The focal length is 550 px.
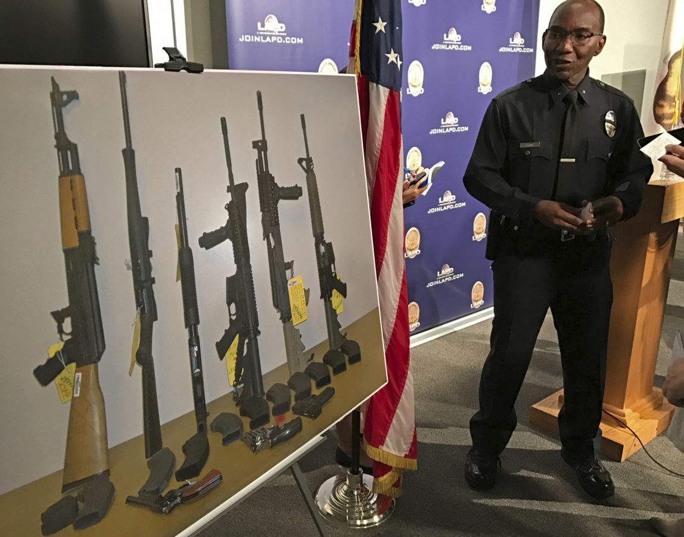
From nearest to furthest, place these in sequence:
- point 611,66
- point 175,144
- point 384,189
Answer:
point 175,144 < point 384,189 < point 611,66

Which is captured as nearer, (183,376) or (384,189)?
(183,376)

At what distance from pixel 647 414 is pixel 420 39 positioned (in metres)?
2.19

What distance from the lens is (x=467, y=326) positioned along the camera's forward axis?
3760 millimetres

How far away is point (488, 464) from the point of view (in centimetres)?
210

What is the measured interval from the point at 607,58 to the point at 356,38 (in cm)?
348

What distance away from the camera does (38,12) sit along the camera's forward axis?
1.31 meters

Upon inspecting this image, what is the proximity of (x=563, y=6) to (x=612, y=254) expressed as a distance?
3.31 feet

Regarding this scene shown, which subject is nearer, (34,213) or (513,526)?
(34,213)

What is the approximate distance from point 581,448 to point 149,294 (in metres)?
1.83

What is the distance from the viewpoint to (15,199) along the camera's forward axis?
759mm

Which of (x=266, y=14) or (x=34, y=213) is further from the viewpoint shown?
(x=266, y=14)

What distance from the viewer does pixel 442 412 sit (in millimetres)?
2660

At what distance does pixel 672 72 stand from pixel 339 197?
2.91m

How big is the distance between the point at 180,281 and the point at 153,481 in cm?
35

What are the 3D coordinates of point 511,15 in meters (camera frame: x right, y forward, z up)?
(1.06, 3.43, 1.58)

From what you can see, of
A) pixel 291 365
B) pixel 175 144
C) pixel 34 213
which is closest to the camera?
pixel 34 213

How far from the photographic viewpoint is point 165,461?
0.96m

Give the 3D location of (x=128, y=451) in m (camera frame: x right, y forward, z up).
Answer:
(-0.35, 0.90, -0.30)

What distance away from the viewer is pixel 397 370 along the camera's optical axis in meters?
1.79

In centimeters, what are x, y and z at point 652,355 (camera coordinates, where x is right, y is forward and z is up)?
(136, 242, -38)

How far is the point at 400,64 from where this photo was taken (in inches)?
66.1

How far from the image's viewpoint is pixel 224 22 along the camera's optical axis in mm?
2287
